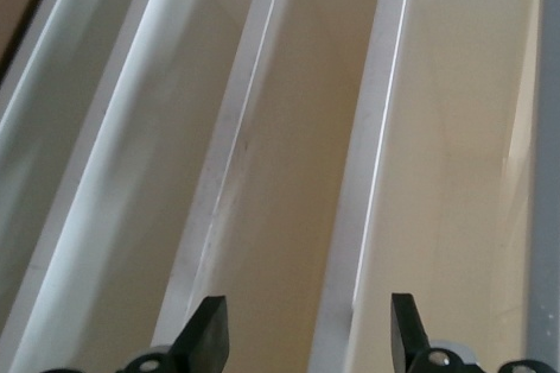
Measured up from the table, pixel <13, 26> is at 0.0 cm.
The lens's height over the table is 25.6 cm.
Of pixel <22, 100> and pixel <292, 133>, pixel <22, 100> is lower.
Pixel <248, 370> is 16.9 cm above the table.
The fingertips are 20.1 cm off the table.
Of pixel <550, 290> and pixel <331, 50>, pixel <331, 50> is lower.
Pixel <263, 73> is 15.8 cm above the table.
